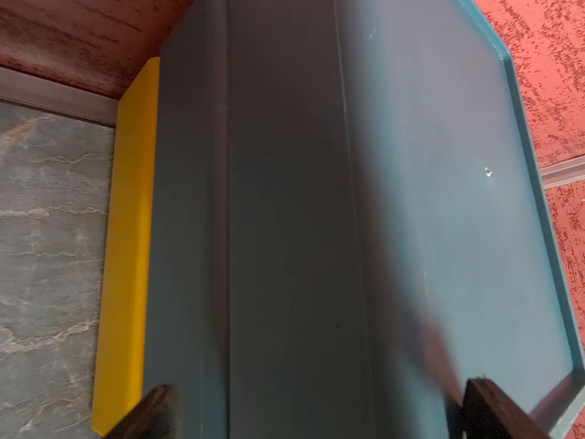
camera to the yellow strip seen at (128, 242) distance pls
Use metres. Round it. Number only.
0.20
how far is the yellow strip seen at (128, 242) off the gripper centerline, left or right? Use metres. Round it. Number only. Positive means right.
-0.11
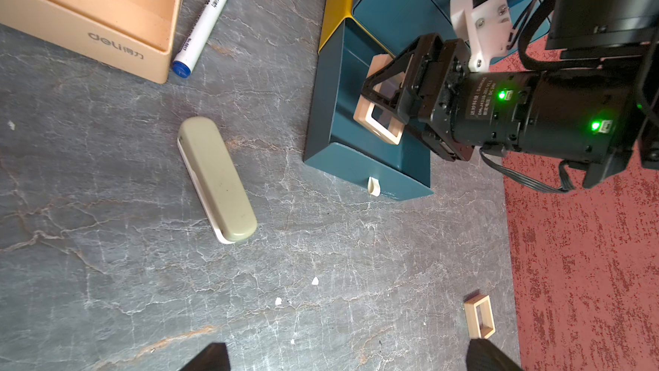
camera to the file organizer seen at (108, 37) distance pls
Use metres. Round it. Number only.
0.18
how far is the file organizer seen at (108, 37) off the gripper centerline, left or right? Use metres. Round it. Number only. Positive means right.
-0.17
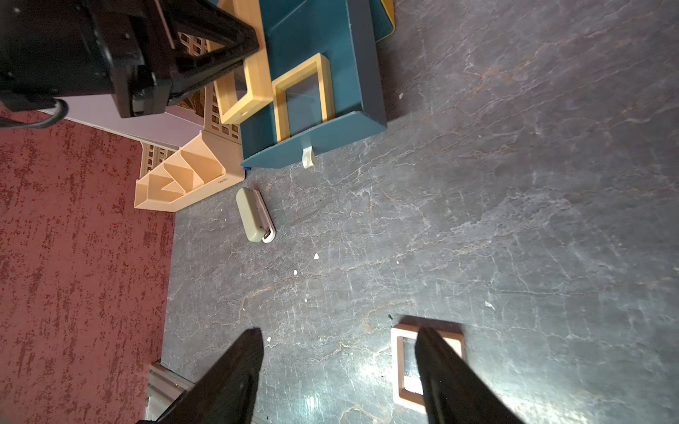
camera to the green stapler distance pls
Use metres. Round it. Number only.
0.40
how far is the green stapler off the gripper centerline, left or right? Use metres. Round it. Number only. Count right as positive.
-0.14
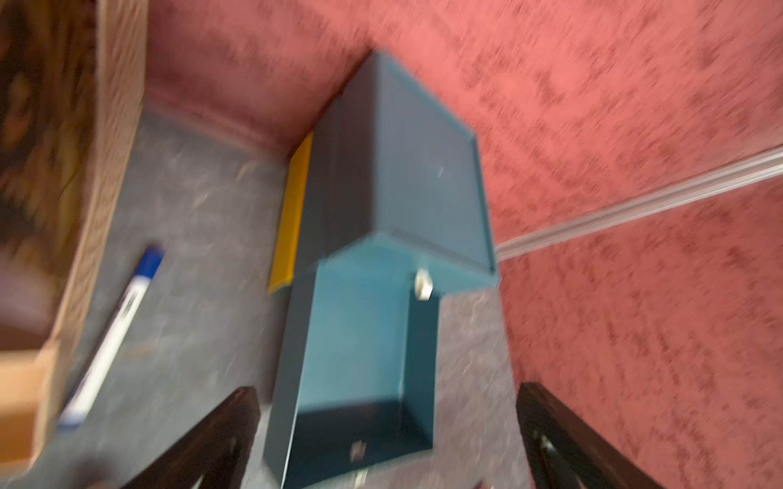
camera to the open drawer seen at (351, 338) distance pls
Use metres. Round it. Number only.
0.34
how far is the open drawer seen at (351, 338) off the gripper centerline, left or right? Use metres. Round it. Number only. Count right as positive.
-0.05
